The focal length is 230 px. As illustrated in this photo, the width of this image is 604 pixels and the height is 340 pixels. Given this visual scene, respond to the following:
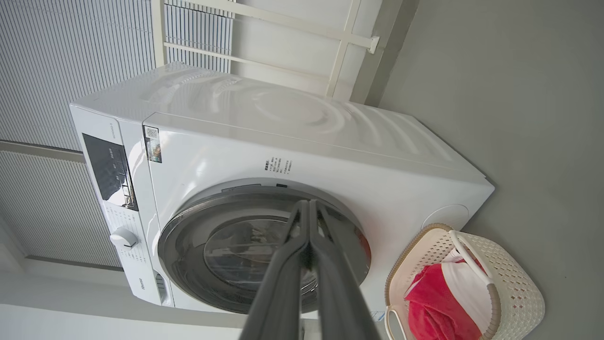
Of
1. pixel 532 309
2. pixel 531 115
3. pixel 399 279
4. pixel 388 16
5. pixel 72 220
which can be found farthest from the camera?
pixel 72 220

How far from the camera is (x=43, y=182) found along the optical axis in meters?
1.541

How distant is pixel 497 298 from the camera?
31.3cm

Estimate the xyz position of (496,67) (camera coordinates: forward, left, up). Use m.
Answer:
(0.527, -0.467, 0.243)

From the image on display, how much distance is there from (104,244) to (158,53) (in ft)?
5.611

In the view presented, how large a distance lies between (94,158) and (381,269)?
0.686 m

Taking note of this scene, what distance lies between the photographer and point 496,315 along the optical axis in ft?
1.009

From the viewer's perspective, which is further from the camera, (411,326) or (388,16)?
(388,16)

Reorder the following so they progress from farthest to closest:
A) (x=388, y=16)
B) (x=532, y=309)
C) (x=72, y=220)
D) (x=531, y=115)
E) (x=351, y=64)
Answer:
(x=72, y=220), (x=351, y=64), (x=388, y=16), (x=531, y=115), (x=532, y=309)

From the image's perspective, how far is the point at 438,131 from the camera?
0.698 metres

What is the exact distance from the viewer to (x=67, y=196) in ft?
5.302

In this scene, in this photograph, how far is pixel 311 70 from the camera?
1216 millimetres

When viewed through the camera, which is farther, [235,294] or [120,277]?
[120,277]

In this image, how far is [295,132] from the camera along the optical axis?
47.0cm

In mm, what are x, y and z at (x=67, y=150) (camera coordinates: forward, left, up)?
(1452, 1497, 126)

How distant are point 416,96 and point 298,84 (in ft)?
2.077

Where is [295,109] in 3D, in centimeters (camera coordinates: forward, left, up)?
(59.1, 1.0, 15.4)

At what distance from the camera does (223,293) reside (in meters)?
0.620

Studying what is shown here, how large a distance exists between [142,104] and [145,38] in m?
1.013

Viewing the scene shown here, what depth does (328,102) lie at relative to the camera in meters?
0.713

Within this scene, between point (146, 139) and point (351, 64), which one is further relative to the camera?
point (351, 64)

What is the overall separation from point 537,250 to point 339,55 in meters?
1.014

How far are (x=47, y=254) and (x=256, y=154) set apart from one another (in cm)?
273.6
